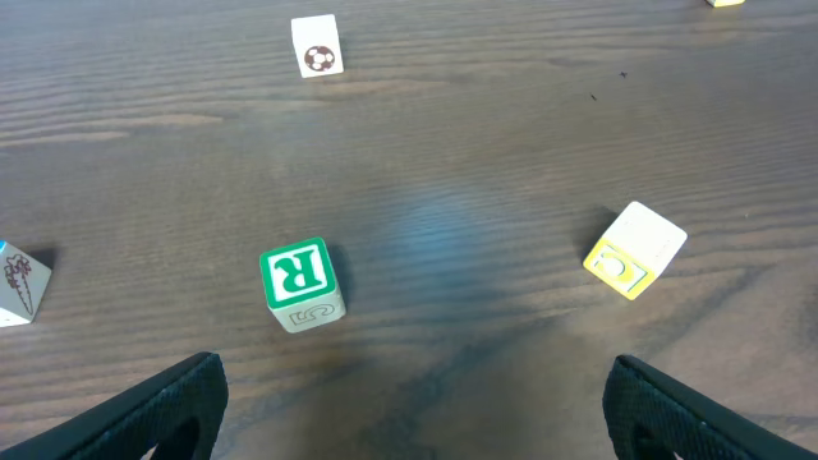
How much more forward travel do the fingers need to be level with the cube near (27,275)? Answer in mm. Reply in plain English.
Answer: In the pointing direction, the distance still to close between the jaws and the cube near (27,275) is 102 millimetres.
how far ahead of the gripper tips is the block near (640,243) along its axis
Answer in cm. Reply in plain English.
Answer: The forward offset of the block near (640,243) from the gripper's fingertips along the approach axis is 9.8 centimetres.
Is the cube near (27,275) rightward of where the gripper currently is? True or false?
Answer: False.
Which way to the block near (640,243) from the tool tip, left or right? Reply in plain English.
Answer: To bring the tool in line with the block near (640,243), nudge it right.
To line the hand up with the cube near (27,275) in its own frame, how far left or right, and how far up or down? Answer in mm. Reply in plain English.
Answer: In the gripper's own frame, pointing the fingers straight at the cube near (27,275) calls for a shift of 191 millimetres to the left and 38 millimetres down.
